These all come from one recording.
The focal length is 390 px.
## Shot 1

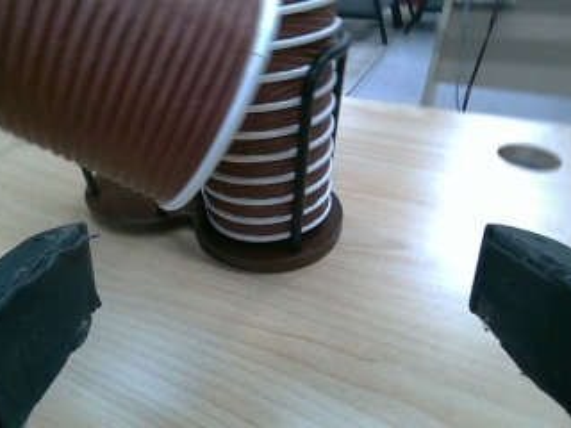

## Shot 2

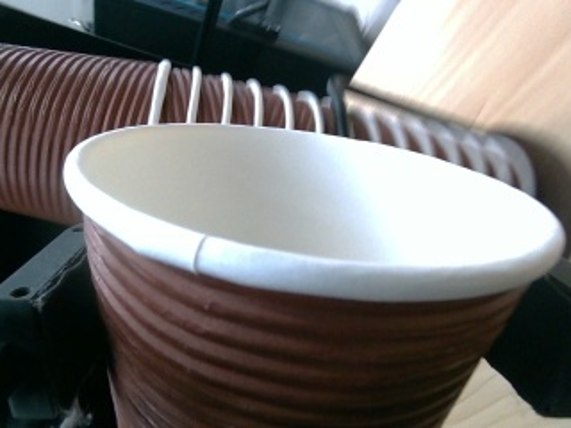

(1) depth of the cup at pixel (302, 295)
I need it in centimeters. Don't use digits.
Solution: four centimetres
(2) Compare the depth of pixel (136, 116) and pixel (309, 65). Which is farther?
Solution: pixel (309, 65)
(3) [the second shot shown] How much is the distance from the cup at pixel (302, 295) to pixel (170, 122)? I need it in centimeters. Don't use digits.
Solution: thirteen centimetres
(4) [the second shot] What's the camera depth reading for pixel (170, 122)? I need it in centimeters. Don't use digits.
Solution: fifteen centimetres
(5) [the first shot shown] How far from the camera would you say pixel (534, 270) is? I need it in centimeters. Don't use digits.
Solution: seven centimetres
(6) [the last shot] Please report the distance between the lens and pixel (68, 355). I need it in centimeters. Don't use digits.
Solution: seven centimetres
